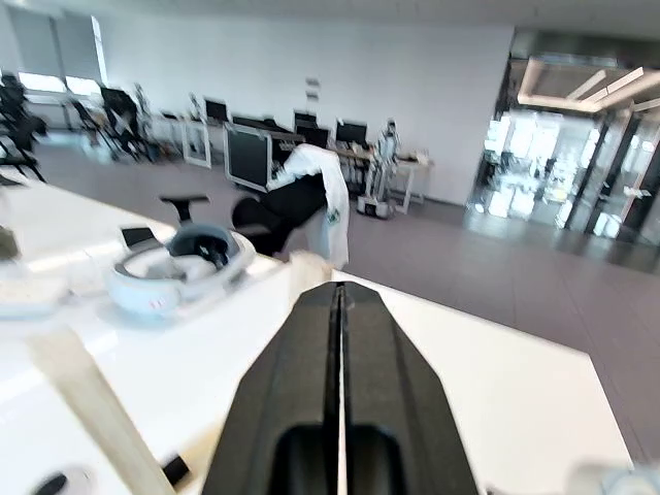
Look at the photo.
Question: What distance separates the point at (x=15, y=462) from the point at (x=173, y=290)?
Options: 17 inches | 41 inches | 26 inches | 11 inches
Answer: 11 inches

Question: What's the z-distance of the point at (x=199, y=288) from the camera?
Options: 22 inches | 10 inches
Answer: 22 inches

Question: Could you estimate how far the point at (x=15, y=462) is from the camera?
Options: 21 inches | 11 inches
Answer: 11 inches

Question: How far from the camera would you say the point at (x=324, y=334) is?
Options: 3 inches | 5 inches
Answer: 3 inches

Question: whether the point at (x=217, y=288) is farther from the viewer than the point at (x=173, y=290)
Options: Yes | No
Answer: Yes

